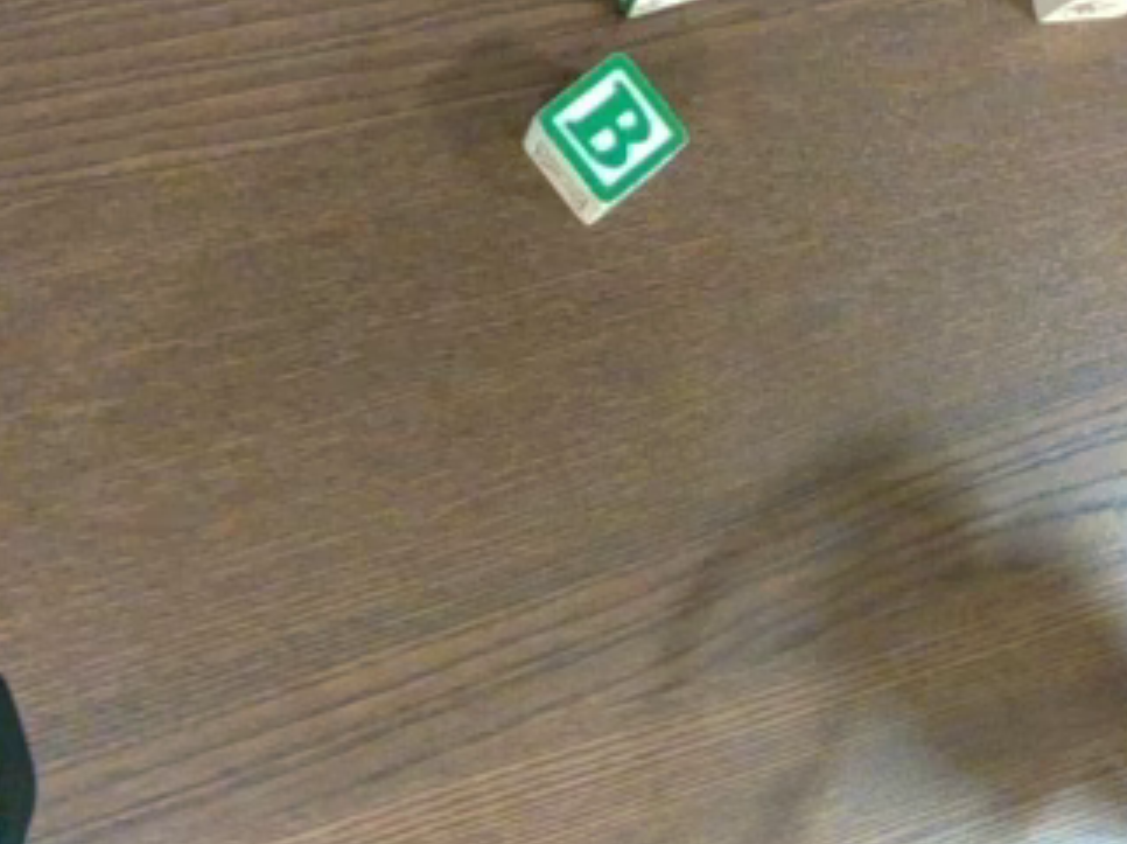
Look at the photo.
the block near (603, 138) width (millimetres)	36
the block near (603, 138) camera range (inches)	11.4
